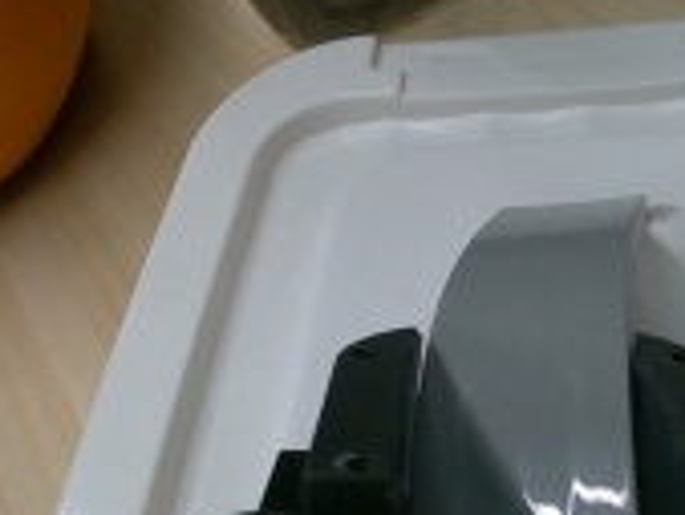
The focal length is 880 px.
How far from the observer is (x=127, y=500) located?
166mm

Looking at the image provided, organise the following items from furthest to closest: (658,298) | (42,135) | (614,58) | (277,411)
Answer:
(42,135)
(614,58)
(277,411)
(658,298)

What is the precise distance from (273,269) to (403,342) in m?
0.10

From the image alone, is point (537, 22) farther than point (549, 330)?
Yes

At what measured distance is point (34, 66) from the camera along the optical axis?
9.58 inches

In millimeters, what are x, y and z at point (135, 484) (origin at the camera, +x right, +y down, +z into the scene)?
(-39, 43, 168)

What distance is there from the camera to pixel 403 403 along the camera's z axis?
0.08 m

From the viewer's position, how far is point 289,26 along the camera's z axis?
250mm

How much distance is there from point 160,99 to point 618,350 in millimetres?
211

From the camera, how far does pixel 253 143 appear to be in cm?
20.9

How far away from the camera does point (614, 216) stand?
0.10 metres

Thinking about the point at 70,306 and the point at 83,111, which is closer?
the point at 70,306

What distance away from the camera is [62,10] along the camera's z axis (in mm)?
248

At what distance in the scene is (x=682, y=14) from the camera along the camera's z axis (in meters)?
0.21

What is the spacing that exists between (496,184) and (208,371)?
6.8 centimetres

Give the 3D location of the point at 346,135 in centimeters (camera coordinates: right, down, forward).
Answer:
(0.2, -2.8, 21.0)

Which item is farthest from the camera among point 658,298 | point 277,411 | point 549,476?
point 277,411

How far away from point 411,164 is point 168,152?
3.51 inches

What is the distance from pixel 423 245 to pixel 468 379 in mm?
92

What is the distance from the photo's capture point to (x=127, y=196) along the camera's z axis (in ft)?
0.81

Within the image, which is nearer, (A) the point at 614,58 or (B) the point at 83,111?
(A) the point at 614,58

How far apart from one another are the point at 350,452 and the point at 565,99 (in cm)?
13.5

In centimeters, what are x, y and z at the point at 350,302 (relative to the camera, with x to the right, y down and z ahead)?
(0.2, 0.9, 17.7)
